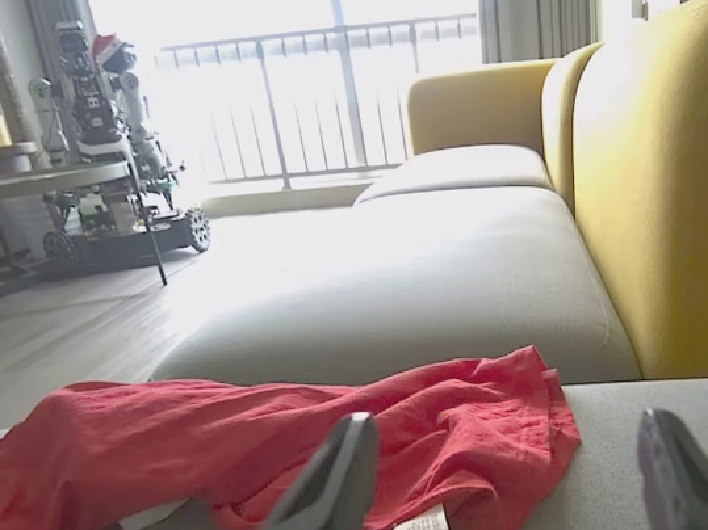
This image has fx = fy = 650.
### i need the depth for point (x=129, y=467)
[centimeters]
I'd say 36.4 centimeters.

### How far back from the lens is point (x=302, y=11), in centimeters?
The depth is 418.9 centimeters.

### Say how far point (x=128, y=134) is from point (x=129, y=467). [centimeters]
Just about 305.1 centimeters.

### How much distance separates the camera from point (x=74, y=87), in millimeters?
Roughly 3126 millimeters from the viewpoint.

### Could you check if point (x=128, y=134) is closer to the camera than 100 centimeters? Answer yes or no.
no

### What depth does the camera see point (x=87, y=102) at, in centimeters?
Roughly 313.2 centimeters from the viewpoint.

